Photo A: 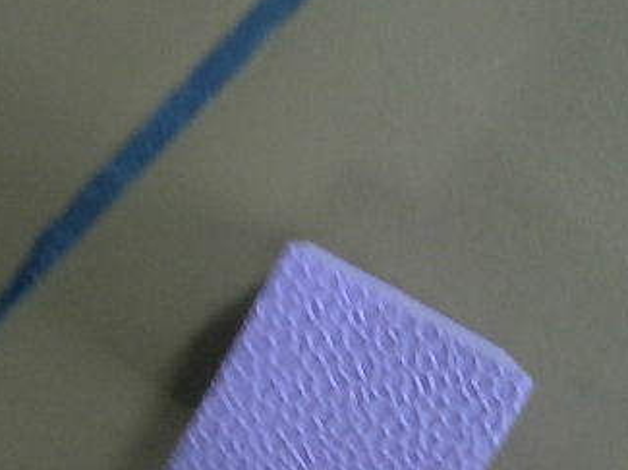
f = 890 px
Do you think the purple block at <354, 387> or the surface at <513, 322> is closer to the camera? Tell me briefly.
The purple block at <354, 387>, I think.
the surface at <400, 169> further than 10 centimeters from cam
yes
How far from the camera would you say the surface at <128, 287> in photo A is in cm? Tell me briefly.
The camera is 26.0 centimeters from the surface at <128, 287> in photo A.
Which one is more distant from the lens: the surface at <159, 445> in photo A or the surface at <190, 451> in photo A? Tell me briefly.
I think the surface at <159, 445> in photo A.
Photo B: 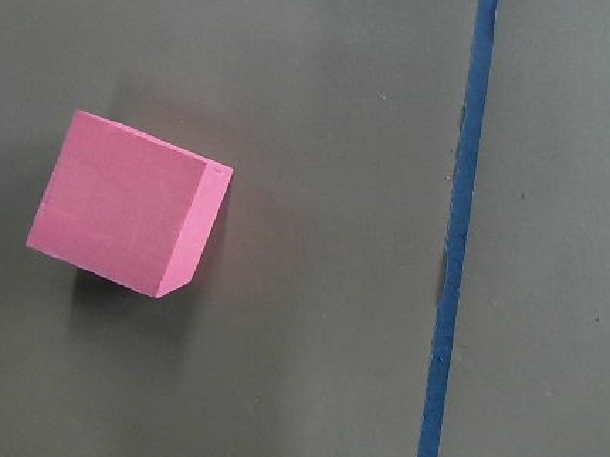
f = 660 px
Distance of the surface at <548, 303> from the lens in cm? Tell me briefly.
Close to 32.5 centimeters.
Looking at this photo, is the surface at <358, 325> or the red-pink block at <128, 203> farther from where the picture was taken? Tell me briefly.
Looks like the surface at <358, 325>.
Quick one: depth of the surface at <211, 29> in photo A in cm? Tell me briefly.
25.9 centimeters, roughly.
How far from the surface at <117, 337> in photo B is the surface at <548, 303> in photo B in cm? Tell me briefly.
Roughly 22.0 centimeters.
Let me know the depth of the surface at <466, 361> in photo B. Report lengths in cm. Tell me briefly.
Close to 32.9 centimeters.
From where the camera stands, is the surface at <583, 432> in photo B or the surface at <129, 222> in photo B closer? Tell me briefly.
Looks like the surface at <129, 222> in photo B.
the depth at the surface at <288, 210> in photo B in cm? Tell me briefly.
Close to 33.2 centimeters.
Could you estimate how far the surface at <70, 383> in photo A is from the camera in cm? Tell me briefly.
Close to 26.1 centimeters.
